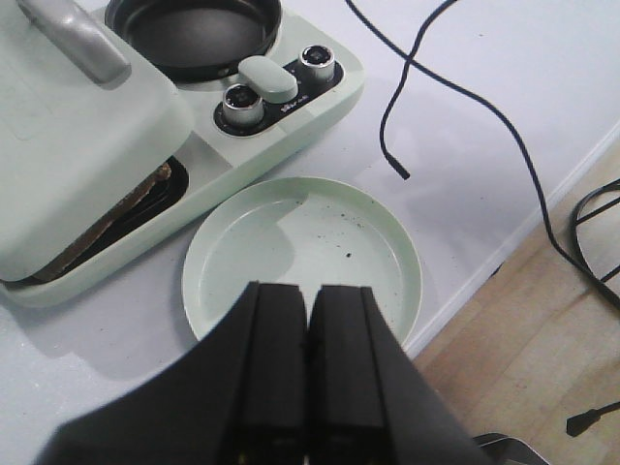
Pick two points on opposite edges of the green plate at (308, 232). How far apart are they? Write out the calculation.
True size ≈ 18.2 cm
Edges: (187, 256), (417, 262)
Apparent size = sqrt((417 - 187)^2 + (262 - 256)^2) = 230 px
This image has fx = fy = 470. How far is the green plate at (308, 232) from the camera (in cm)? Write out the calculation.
Depth = focal length * true size / apparent size = 470 * 18.2 / 230 = 37.2 cm
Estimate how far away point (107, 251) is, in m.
0.33
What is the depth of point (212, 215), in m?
0.39
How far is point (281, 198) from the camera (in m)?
0.42
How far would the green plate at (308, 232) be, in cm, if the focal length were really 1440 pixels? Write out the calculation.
Depth = focal length * true size / apparent size = 1440 * 18.2 / 230 = 113.9 cm
